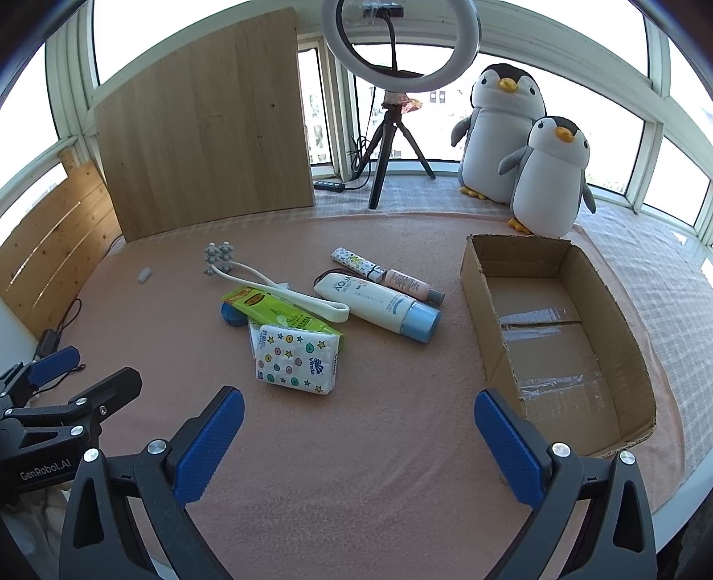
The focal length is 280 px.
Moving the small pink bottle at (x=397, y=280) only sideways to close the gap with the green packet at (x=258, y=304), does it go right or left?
left
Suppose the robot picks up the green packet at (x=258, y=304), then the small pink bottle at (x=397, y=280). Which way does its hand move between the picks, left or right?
right
